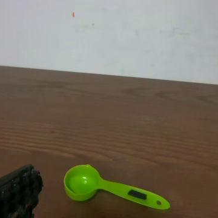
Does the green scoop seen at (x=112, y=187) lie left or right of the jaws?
Left.

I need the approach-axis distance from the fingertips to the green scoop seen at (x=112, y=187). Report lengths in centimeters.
Still 11.7 centimeters.

